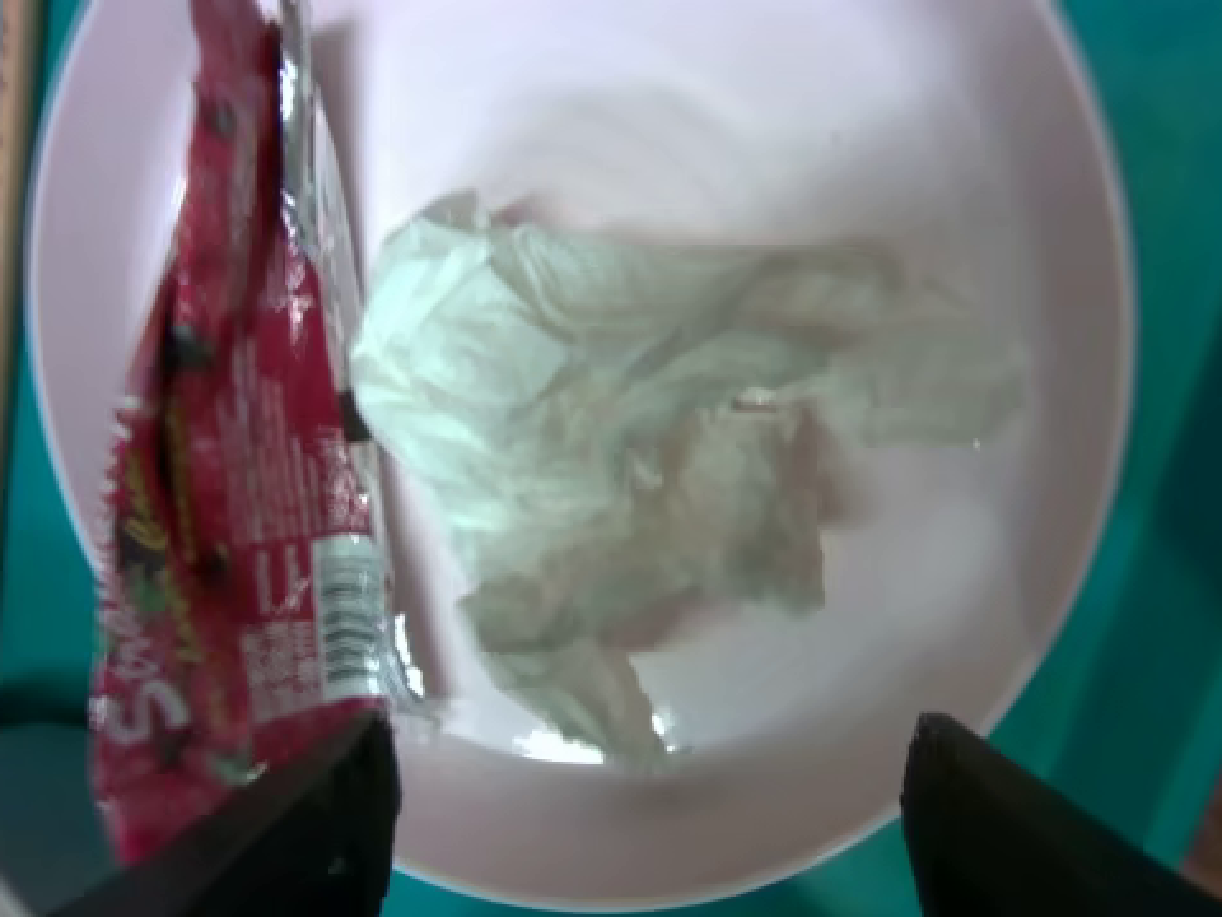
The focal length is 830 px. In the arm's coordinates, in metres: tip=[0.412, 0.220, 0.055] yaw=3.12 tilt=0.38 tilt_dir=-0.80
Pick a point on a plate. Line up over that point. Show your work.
Plate: pixel (747, 118)
Spot straight below the gripper: (729, 611)
Offset right in the image ≈ 0.001 m
Offset up in the image ≈ 0.081 m
Image right, in the arm's axes = (cos(yaw), sin(yaw)) = (cos(3.12), sin(3.12)) = (-1.000, 0.022)
Image up, in the arm's axes = (-sin(yaw), cos(yaw)) = (-0.022, -1.000)
Move = offset right × image right + offset up × image up = 0.001 × (-1.000, 0.022) + 0.081 × (-0.022, -1.000) = (-0.003, -0.081) m
New position = tip + move = (0.412, 0.220) + (-0.003, -0.081) = (0.409, 0.139) m
Distance to move = √((-0.003)² + (-0.081)²) = 0.081 m
Already lined up (within 0.02 m)? 0.081 ≥ 0.02, so no
